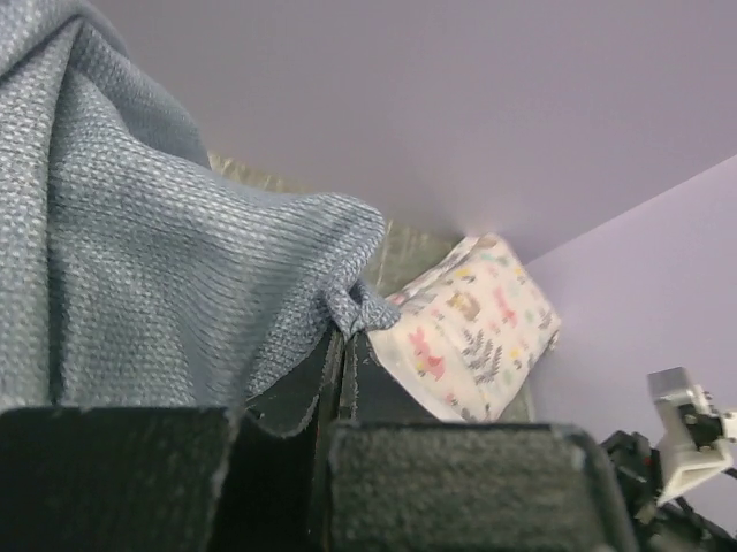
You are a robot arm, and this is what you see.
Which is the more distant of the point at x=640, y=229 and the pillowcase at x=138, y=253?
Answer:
Of the point at x=640, y=229 and the pillowcase at x=138, y=253, the more distant from the viewpoint is the point at x=640, y=229.
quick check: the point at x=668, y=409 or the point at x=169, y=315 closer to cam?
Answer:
Comparing the point at x=668, y=409 with the point at x=169, y=315, the nearer to the camera is the point at x=169, y=315.
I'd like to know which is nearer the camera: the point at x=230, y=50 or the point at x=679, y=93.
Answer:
Between the point at x=679, y=93 and the point at x=230, y=50, the nearer to the camera turns out to be the point at x=230, y=50.
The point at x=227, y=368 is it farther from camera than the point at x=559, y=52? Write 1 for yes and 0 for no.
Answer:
0
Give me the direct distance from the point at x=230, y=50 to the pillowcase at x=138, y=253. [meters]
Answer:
In the real scene, the point at x=230, y=50 and the pillowcase at x=138, y=253 are separated by 0.523 m, point to point.
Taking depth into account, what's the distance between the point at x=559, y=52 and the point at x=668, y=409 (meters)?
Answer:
The Euclidean distance from the point at x=559, y=52 to the point at x=668, y=409 measures 0.501 m.
